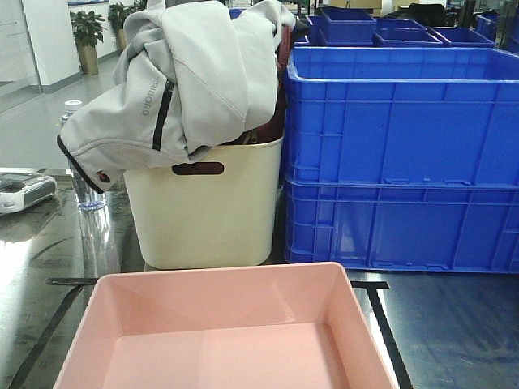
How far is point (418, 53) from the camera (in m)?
0.817
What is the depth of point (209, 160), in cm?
59.1
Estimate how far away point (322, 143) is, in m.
0.590
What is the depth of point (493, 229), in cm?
64.3
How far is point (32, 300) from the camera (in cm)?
62.8
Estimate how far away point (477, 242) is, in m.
0.660
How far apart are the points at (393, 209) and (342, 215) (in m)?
0.082
